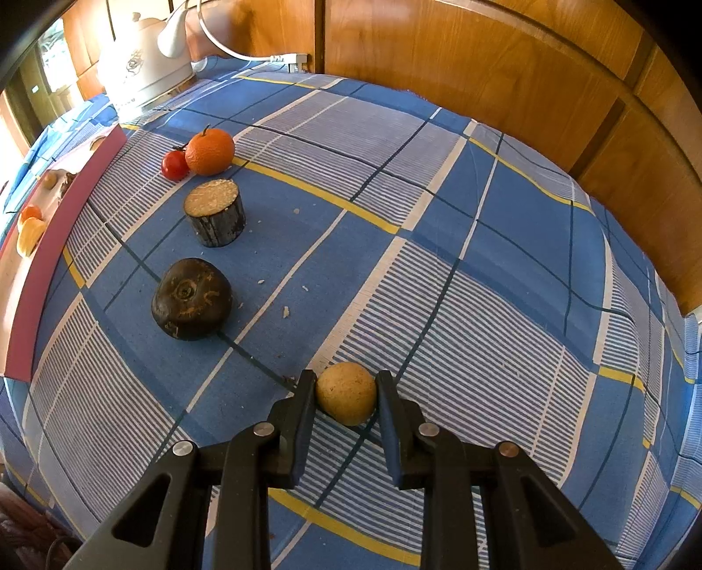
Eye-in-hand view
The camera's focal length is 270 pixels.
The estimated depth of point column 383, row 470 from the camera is 0.106 m.
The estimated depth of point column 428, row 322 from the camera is 0.138 m.
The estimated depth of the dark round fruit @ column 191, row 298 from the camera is 0.112 m.
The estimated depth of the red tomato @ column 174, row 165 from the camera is 0.158 m.
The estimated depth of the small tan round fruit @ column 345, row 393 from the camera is 0.104 m.
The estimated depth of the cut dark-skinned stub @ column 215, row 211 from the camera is 0.129 m.
